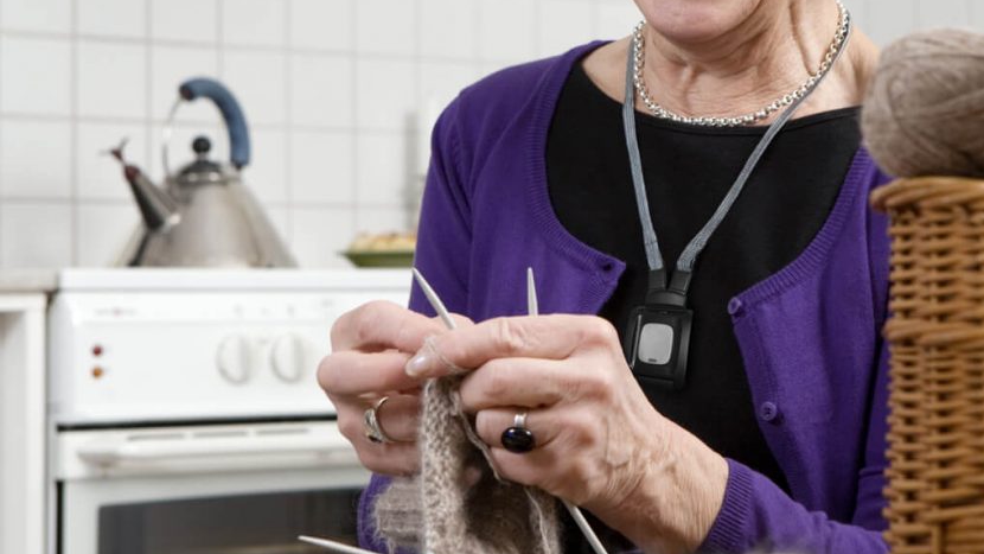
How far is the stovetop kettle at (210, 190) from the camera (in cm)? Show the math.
Edge pixels: (203, 76), (203, 267)
Actual size ≈ 29.0 cm
Size in pixels = 267 - 76 = 191 px
Focal length ≈ 1740 px
Depth = focal length · actual size / size in pixels = 1740 · 29.0 / 191 = 264.2 cm
